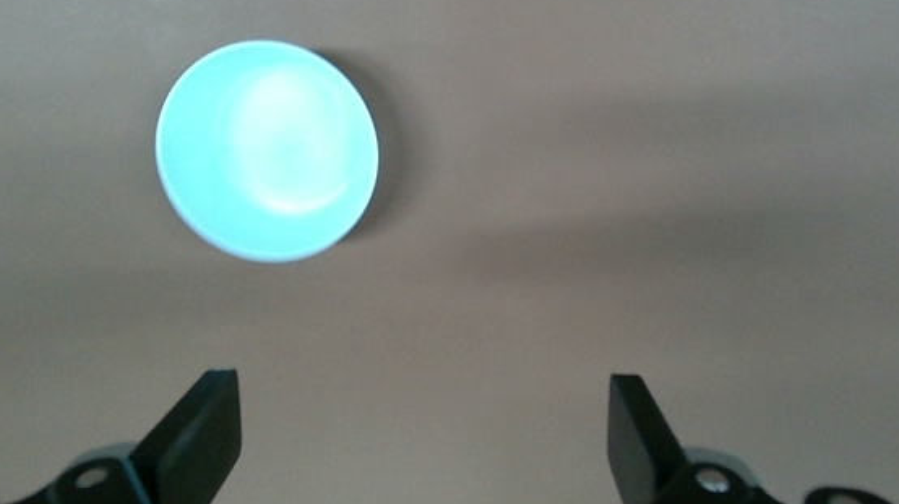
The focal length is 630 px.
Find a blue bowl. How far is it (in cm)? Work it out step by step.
Location: (266, 136)
Edge pixels: (156, 151), (377, 151)
Size in pixels = 377 - 156 = 221 px
Real size ≈ 12.0 cm
Distance from the camera = focal length · real size / size in pixels = 630 · 12.0 / 221 = 34.2 cm
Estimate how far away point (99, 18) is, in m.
0.369
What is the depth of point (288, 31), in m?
0.371
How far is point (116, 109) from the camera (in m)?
0.379
